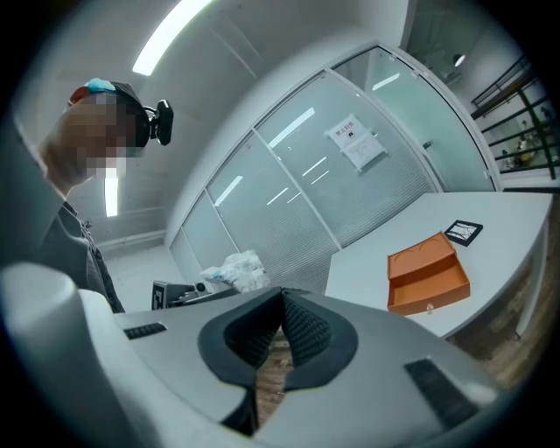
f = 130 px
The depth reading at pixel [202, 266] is 7 ft.
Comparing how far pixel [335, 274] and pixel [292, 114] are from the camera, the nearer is pixel [335, 274].
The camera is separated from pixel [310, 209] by 4 ft.
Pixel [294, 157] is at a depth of 4 ft.
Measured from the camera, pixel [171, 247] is 8 ft away.
